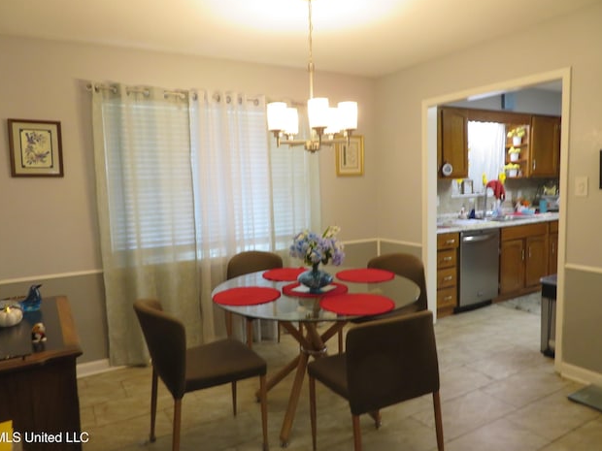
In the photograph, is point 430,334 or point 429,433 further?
point 429,433

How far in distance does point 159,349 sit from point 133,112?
1.90 metres

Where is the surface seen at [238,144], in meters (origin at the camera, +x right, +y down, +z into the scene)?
(-0.51, -0.66, 3.63)

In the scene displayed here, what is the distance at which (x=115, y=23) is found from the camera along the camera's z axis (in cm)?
278

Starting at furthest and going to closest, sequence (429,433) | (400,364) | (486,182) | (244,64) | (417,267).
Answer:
(486,182) → (244,64) → (417,267) → (429,433) → (400,364)

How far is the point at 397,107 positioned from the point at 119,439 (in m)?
3.44

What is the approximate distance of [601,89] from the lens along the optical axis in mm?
2686

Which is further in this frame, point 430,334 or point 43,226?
point 43,226

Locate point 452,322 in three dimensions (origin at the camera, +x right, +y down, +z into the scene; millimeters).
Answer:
(1441, 920, 4232)

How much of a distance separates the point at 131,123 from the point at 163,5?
0.99m

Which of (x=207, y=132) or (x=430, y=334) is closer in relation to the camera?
(x=430, y=334)

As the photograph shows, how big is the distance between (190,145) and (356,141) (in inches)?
65.4

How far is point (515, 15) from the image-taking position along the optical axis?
279 centimetres

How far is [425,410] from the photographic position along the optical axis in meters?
2.67

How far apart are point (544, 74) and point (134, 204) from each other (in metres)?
2.97

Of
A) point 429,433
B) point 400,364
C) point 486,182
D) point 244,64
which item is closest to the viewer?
point 400,364

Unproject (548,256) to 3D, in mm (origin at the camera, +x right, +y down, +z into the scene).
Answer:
(2828, 355, 5102)

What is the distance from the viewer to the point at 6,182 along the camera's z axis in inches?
117

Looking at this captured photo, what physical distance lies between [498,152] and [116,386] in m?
4.88

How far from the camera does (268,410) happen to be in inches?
107

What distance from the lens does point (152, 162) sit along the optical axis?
334cm

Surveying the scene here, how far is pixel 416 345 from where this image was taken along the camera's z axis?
1.95 m

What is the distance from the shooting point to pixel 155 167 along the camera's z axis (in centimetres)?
335
